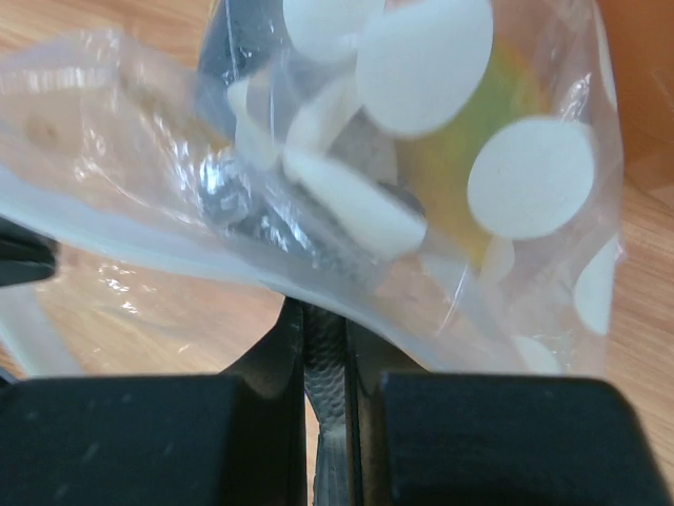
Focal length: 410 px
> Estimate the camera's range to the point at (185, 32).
29.5 cm
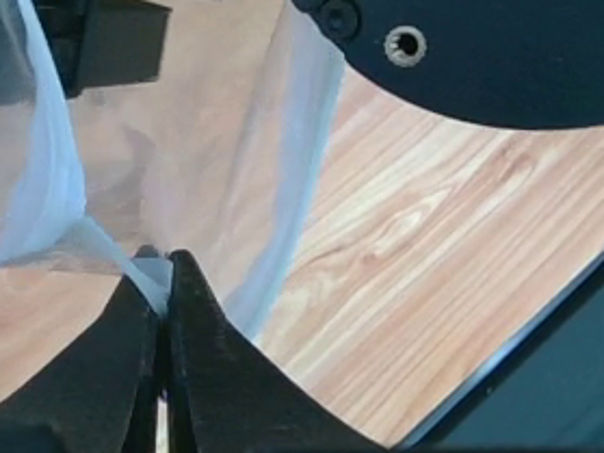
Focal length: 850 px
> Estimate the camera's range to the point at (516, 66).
8.7 cm
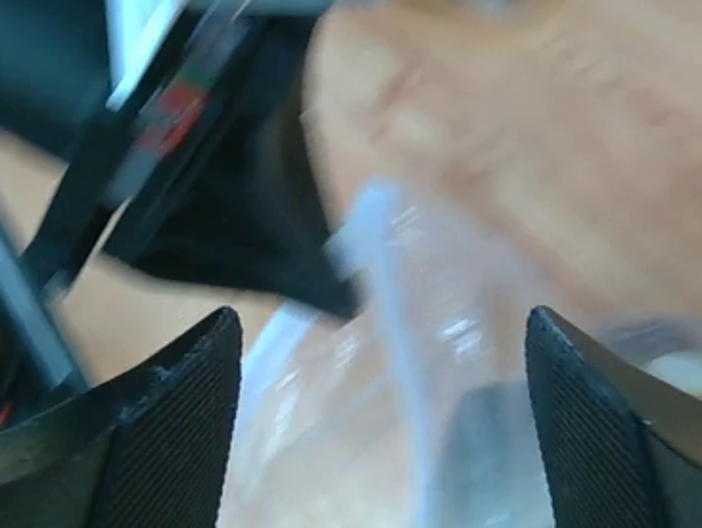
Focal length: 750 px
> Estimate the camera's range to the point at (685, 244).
38.6 cm
